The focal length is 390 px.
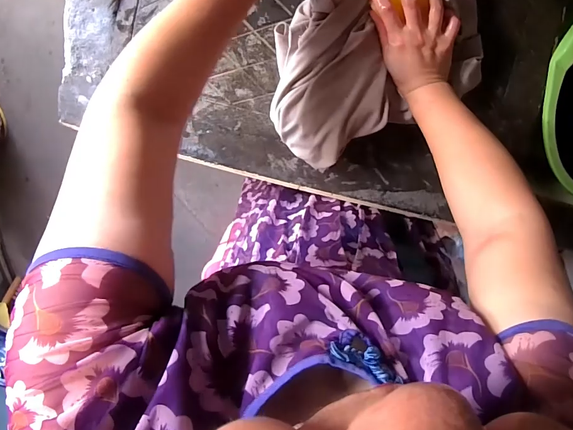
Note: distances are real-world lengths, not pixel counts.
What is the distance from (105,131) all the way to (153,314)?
0.136m

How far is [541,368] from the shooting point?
18.9 centimetres

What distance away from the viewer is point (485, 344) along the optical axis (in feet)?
0.729

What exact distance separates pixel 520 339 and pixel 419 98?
0.993 ft

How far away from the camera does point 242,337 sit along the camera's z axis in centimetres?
23.8

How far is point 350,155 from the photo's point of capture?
1.809ft

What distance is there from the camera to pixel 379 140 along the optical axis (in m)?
0.531

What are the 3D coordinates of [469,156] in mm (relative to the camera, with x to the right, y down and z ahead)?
(175, -53, 340)

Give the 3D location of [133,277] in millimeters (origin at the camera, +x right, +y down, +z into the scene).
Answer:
(-88, 38, 210)

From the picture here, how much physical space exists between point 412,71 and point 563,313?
0.322 metres

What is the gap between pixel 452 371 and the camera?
212mm

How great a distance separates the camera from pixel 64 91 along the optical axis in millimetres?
533

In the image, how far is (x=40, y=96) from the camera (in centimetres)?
150.0

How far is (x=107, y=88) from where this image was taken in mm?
275

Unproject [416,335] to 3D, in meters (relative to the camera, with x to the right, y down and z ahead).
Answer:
(0.086, 0.084, 0.246)

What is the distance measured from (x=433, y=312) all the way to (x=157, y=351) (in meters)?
0.187
